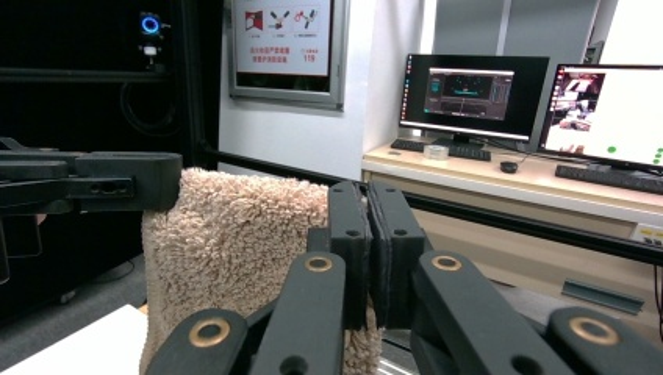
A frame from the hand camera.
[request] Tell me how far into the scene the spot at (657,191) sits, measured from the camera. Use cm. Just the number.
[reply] 112.5
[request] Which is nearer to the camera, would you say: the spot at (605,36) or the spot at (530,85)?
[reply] spot at (530,85)
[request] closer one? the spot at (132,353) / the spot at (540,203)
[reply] spot at (132,353)
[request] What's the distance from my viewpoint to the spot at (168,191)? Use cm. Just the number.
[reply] 15.4
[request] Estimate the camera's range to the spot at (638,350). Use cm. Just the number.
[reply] 4.1
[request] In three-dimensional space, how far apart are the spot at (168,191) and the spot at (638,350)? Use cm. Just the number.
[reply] 16.0
